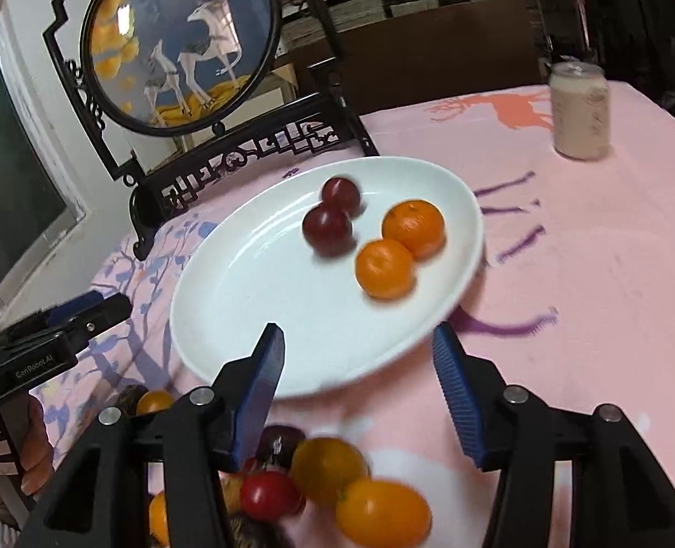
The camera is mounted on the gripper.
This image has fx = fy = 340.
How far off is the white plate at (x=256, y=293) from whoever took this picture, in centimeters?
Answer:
28.1 centimetres.
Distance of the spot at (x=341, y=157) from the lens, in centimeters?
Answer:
44.1 centimetres.
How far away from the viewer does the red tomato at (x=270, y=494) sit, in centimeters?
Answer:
13.5 centimetres.
